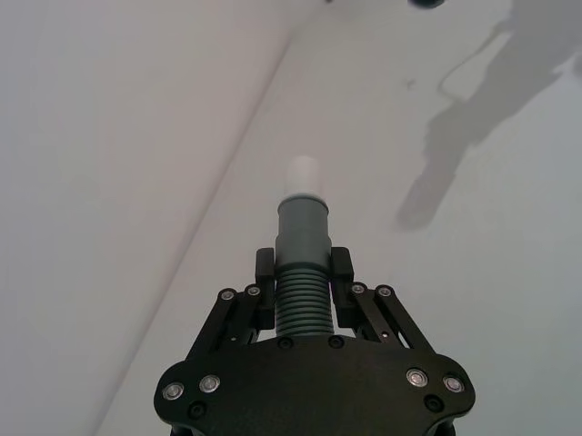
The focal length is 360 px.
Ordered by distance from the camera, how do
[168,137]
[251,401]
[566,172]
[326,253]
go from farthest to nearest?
[168,137]
[566,172]
[326,253]
[251,401]

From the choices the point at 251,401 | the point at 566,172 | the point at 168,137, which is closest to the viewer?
the point at 251,401

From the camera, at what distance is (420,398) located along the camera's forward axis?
0.09 metres

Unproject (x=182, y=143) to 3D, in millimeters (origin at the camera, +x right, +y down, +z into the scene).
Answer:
(-177, -124, 585)

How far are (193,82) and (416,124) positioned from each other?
403mm

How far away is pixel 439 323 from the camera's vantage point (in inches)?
8.87

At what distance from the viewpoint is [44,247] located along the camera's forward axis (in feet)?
1.27

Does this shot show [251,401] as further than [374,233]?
No

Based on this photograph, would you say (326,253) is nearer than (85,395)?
Yes

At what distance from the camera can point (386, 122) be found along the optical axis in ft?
1.41

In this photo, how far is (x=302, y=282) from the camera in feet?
0.47

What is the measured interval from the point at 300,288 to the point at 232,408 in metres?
0.07

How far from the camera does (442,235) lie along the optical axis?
0.28 metres

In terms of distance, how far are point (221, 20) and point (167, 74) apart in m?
0.19

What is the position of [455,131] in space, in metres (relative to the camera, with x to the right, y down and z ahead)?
(0.164, -0.088, 0.354)

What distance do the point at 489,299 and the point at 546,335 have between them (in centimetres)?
3.5

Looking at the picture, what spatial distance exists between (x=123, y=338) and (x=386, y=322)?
43.4 cm

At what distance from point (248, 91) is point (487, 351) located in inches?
25.70

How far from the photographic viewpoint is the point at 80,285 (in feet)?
1.37

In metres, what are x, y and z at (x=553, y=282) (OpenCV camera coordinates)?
(0.158, 0.037, 0.212)

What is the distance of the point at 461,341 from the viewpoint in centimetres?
21.1

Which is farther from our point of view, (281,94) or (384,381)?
(281,94)

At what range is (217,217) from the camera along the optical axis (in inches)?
18.96
